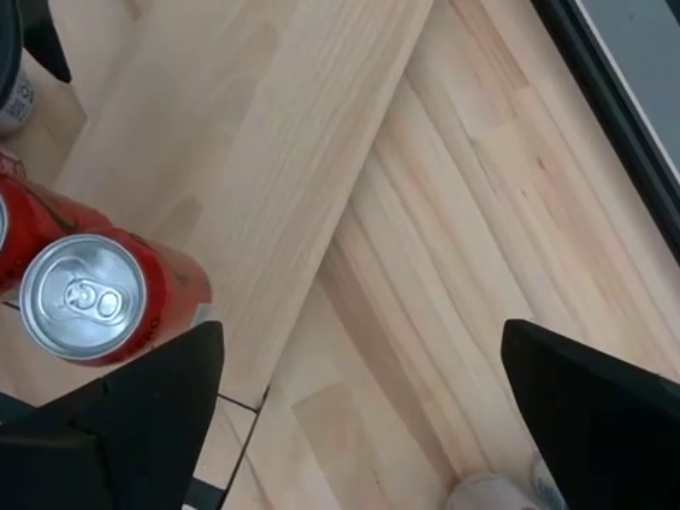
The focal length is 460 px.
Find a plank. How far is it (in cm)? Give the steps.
Position in the image: (223, 146)
Edge pixels: (105, 101), (343, 204)
Apparent size = √((343 − 105)² + (204 − 101)²) = 259 px
Physical size ≈ 18.8 cm
Depth = focal length × physical size / apparent size = 460 × 18.8 / 259 = 33.4 cm
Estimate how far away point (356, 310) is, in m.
0.369
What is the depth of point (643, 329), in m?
0.378
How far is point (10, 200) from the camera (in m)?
0.205
